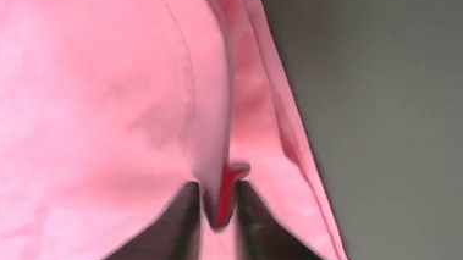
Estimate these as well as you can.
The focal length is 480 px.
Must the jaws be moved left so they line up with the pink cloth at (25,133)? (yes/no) Yes.
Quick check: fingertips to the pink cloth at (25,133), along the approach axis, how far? 69 millimetres.
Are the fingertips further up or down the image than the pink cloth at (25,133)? Down.
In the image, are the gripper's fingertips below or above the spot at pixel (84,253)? Above.
